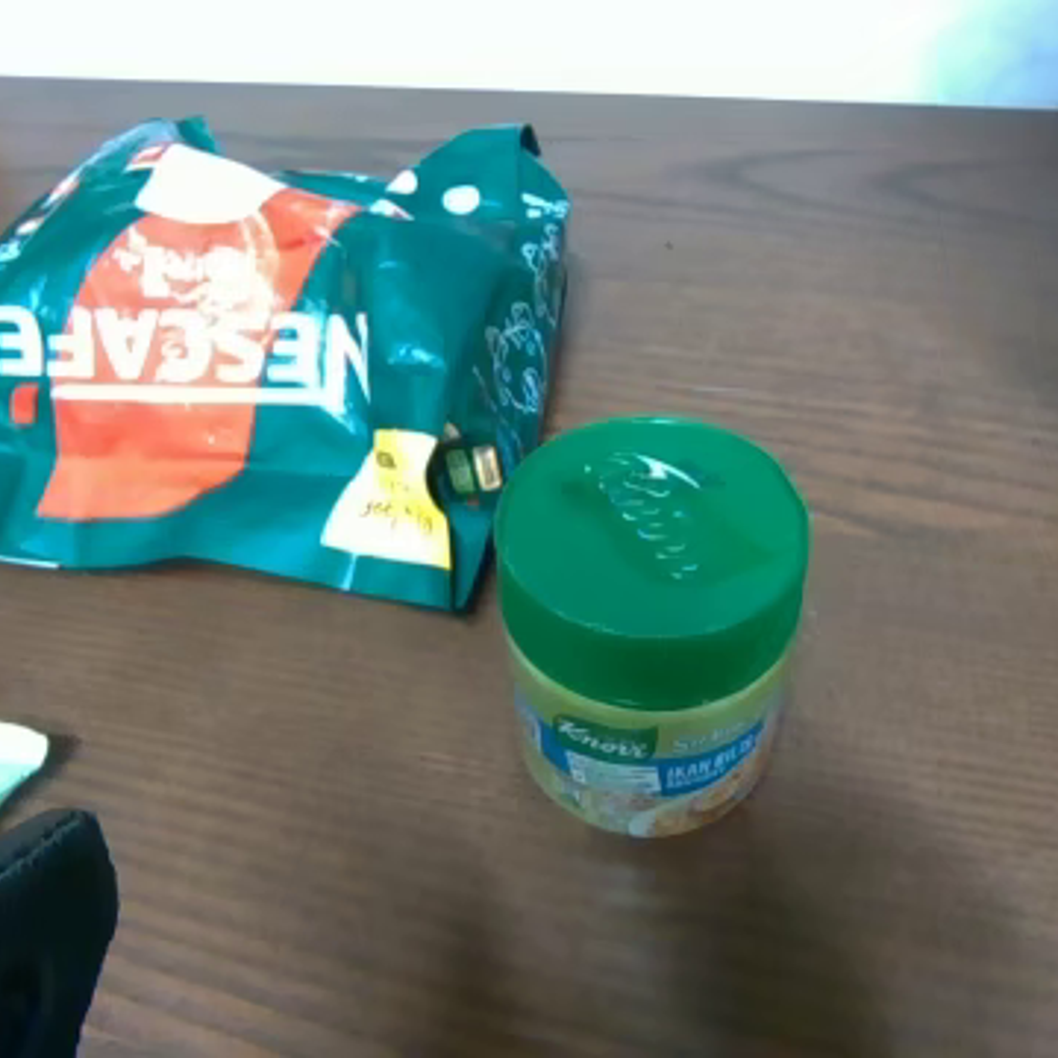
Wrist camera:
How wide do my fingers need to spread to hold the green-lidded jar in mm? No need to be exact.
59 millimeters.

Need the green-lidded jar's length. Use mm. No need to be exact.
99 millimeters.

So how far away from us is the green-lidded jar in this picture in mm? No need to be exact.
199 millimeters.

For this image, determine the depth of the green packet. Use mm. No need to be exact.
291 millimeters.

